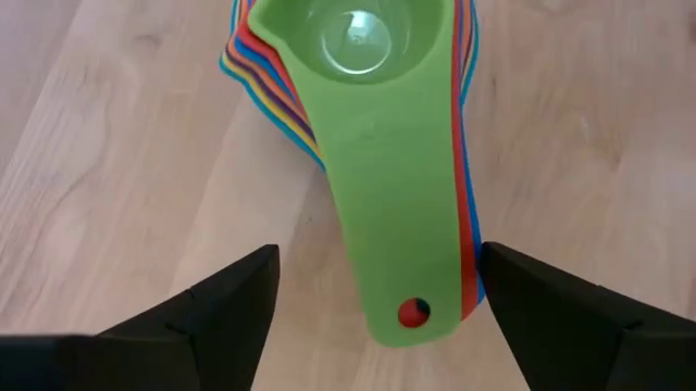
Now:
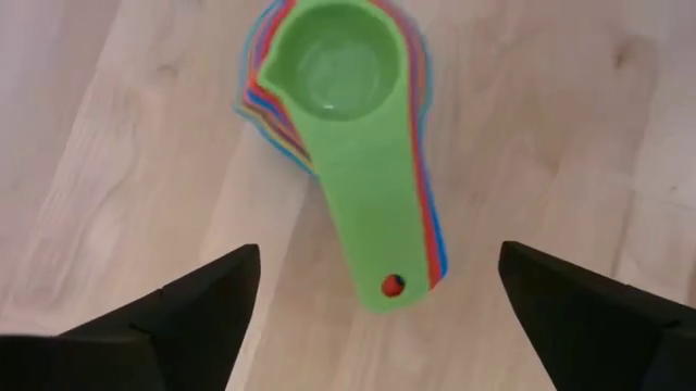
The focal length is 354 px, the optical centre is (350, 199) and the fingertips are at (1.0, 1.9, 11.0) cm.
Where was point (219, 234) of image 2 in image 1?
[203, 239]
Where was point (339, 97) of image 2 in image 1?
[358, 55]
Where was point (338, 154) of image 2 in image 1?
[353, 127]
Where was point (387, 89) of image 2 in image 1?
[425, 46]
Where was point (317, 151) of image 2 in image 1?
[323, 122]
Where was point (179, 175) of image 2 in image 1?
[158, 165]
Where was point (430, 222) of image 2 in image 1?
[468, 225]
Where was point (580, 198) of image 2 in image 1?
[647, 196]
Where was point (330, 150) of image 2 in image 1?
[341, 121]
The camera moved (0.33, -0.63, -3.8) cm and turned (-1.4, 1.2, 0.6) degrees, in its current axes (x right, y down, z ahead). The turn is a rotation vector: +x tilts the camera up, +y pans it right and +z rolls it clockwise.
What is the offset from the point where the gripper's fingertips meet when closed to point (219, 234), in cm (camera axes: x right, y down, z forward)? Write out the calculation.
Match in image 1: (203, 239)
Lens distortion: small
Without the rotation = (203, 239) rotated by (1.4, -1.2, -0.6) degrees = (195, 232)
Shift in x = 195 - 219 = -24 px
Pixels from centre = 195 - 350 = -155 px
Depth = (focal length × move right - pixels from centre × move ahead) / shift = (354 × 0.33 - (-155) × (-3.8)) / (-24) = (116.82 - 589) / (-24) = -472.18 / (-24) = 19.7 cm
Right of the camera = (x - centre x) × depth / focal length = (219 - 350) × 19.7 / 354 = -7.3 cm
Down from the camera = (y - centre y) × depth / focal length = (234 - 199) × 19.7 / 354 = 1.9 cm
Offset = (right, down, depth) - fingertips = (-7.3, 1.9, 19.7) - (1.0, 1.9, 11.0) = (-8.3, 0.0, 8.7) cm
Would closing now pinch that exact spot? no
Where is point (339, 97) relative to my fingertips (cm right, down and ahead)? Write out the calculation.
Match in image 1: (358, 55)
Lens distortion: small
Without the rotation = (358, 55) rotated by (1.4, -1.2, -0.6) degrees = (349, 45)
Shift in y = 45 - 97 = -52 px
Pixels from centre = 45 - 199 = -154 px
Depth = (focal length × move down - pixels from centre × move ahead) / shift = (354 × (-0.63) - (-154) × (-3.8)) / (-52) = (-223.02 - 585.2) / (-52) = -808.22 / (-52) = 15.5 cm
Right of the camera = (x - centre x) × depth / focal length = (339 - 350) × 15.5 / 354 = -0.5 cm
Down from the camera = (y - centre y) × depth / focal length = (97 - 199) × 15.5 / 354 = -4.5 cm
Offset = (right, down, depth) - fingertips = (-0.5, -4.5, 15.5) - (1.0, 1.9, 11.0) = (-1.5, -6.4, 4.5) cm
Would closing now pinch that exact spot? no
